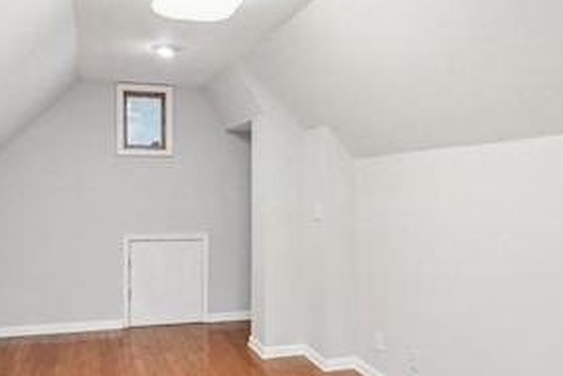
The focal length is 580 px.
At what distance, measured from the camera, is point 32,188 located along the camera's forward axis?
500 cm

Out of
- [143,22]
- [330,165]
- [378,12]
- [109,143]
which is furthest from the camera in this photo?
[109,143]

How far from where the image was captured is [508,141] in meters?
2.85

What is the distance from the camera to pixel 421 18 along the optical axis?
8.06 ft

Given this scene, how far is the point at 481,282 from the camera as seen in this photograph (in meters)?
3.06

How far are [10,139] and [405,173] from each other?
3318 mm

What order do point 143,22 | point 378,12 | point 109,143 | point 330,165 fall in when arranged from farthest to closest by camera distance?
point 109,143
point 330,165
point 143,22
point 378,12

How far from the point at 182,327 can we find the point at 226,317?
1.56 feet

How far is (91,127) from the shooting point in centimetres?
519

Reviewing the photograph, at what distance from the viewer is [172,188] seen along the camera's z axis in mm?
5478

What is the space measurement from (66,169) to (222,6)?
131 inches

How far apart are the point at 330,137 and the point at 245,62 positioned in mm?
828

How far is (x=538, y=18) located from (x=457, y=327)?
1.77 metres

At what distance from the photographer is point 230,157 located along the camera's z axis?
18.6 ft

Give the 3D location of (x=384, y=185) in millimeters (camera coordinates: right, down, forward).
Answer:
(673, -21, 3926)

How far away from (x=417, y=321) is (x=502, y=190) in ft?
3.53

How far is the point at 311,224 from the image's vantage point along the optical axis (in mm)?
4470

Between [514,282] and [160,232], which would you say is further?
[160,232]

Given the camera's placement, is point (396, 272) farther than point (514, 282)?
Yes

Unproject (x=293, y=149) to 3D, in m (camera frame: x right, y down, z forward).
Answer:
(0.08, -0.30, 4.58)

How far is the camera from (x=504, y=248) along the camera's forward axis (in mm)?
2894

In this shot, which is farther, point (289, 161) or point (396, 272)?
point (289, 161)

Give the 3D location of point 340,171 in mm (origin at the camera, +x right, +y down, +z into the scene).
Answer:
(422, -125, 4298)
